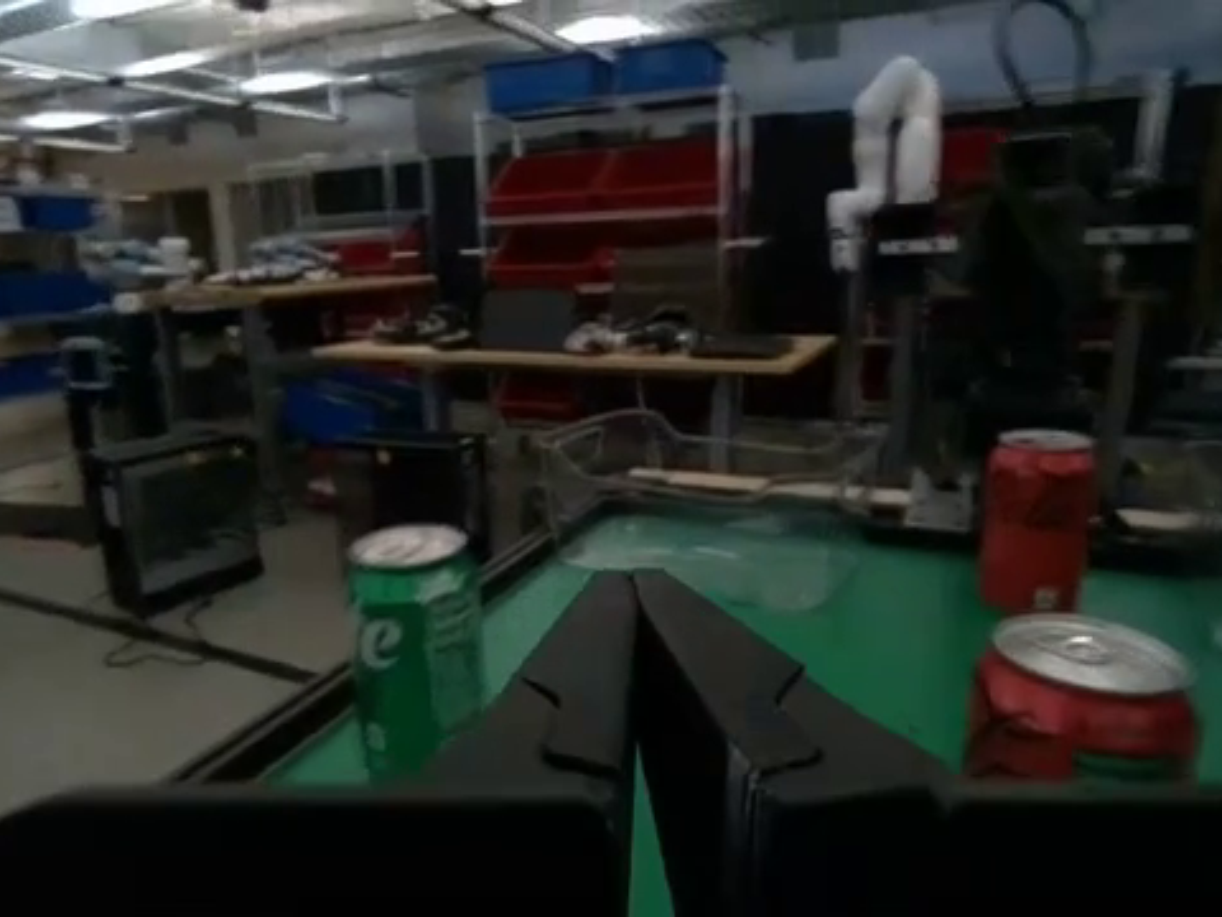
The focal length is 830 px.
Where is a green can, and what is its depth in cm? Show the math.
Location: (416, 576)
Edge pixels: (356, 654), (480, 647)
Size in the image = sqrt((480 - 356)^2 + (654 - 647)^2) = 124 px
True size ≈ 6.0 cm
Depth = focal length * true size / size in the image = 830 * 6.0 / 124 = 40.2 cm
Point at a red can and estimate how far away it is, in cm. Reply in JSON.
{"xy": [1083, 711], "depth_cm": 24.8}
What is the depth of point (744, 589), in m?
0.628
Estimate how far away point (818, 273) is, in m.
3.439
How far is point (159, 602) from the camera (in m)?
2.726
